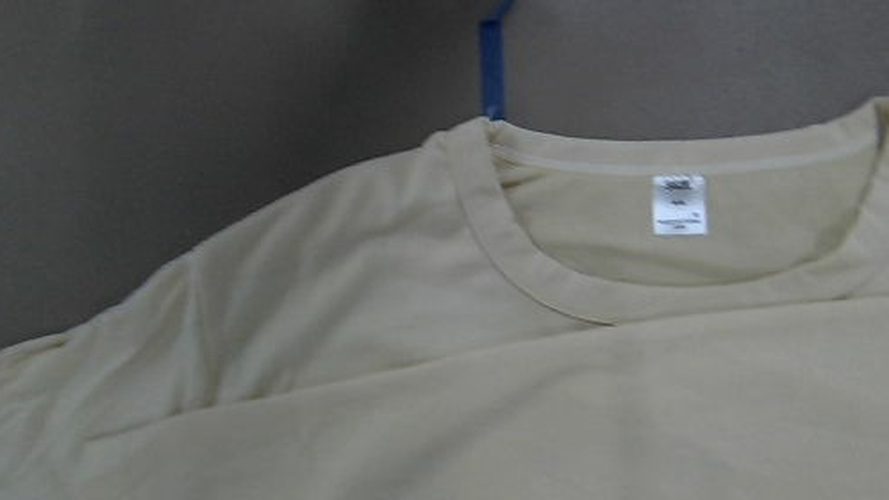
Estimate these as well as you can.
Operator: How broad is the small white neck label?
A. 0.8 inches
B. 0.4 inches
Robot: A. 0.8 inches
